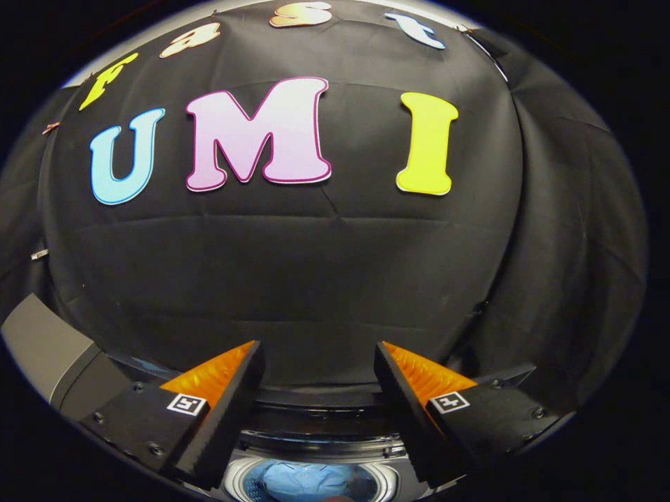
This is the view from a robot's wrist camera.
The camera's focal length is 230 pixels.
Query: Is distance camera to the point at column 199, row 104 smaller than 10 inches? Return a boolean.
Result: False
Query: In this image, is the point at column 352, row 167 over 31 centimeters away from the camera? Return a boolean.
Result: True
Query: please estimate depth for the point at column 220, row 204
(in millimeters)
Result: The camera is 501 millimeters from the point at column 220, row 204.
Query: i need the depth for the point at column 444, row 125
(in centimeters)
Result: Its depth is about 45.9 centimeters.
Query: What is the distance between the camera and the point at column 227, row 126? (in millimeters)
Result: Depth: 422 millimeters.
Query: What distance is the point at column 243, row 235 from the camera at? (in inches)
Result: Roughly 21.1 inches.
